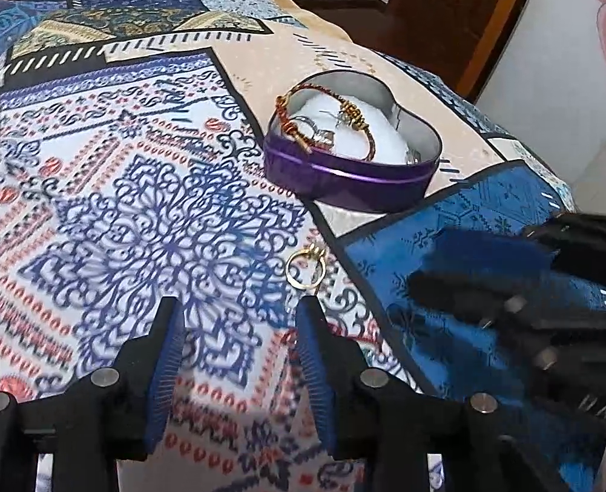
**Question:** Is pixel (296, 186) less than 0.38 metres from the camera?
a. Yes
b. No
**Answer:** a.

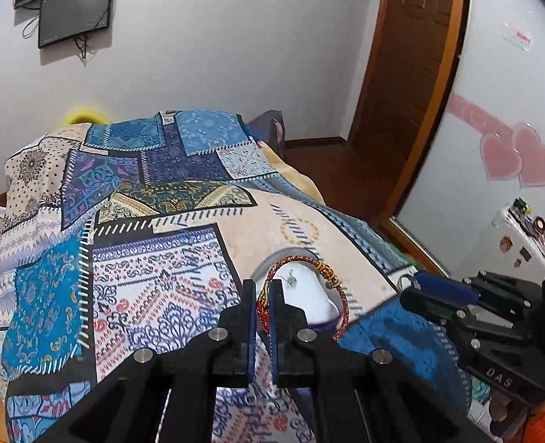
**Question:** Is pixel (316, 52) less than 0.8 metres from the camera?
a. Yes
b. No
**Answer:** b.

